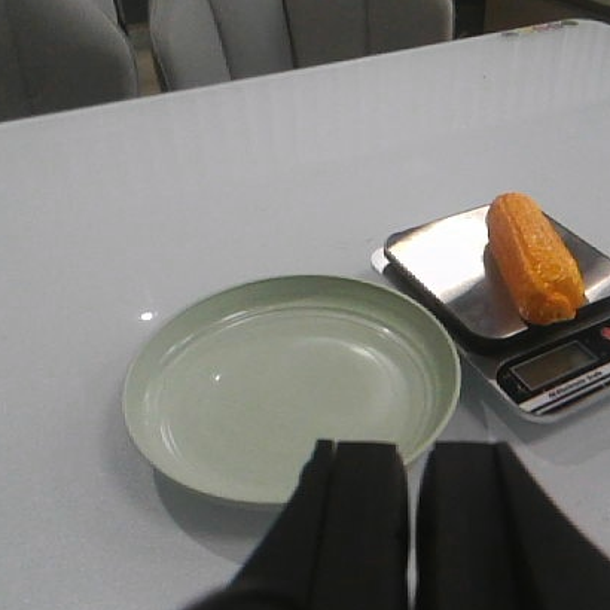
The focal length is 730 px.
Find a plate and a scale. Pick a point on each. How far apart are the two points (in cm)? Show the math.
Plate: pixel (278, 365), depth ~ 46.9 cm
Scale: pixel (552, 369), depth ~ 44.8 cm
Offset in the image plane ~ 17.2 cm
Depth offset = 46.9 - 44.8 = 2.1 cm
Distance = sqrt(offset in the image plane**2 + depth offset**2) = sqrt(17.2**2 + 2.1**2) = 17.3 cm
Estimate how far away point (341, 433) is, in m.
0.424
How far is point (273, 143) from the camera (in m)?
0.752
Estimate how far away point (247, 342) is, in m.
0.483
